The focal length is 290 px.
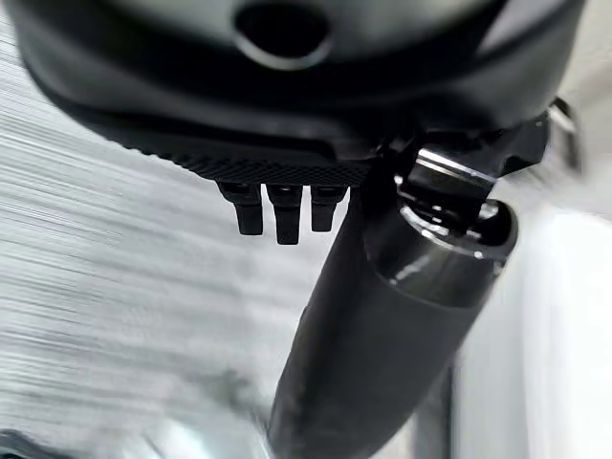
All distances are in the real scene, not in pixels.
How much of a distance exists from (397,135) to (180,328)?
0.558m

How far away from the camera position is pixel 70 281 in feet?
1.576

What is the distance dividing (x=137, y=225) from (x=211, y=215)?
12.6 centimetres

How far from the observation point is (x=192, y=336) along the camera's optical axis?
1.711 feet

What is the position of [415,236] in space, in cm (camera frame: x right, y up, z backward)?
(1.9, 0.1, -5.9)

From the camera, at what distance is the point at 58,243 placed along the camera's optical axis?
482mm

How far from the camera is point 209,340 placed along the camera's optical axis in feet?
1.734

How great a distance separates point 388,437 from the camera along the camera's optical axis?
91 millimetres

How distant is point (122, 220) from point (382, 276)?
22.80 inches

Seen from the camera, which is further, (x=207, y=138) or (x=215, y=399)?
(x=215, y=399)

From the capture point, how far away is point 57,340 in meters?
0.465

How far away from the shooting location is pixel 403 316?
6.6 centimetres

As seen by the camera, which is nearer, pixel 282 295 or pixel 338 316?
pixel 338 316

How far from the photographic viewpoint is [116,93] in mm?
50

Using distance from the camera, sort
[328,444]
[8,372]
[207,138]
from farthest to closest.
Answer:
[8,372] > [328,444] > [207,138]

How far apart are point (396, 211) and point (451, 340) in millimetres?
35

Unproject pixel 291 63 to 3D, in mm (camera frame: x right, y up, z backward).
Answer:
(-5, 29, -47)

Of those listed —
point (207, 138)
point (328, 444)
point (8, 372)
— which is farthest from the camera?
point (8, 372)

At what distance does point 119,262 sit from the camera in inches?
19.86

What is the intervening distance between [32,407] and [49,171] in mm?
380

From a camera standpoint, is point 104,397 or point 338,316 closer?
point 338,316

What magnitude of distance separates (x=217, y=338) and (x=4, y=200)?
1.358 ft

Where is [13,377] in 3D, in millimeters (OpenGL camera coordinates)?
(-474, -211, -439)
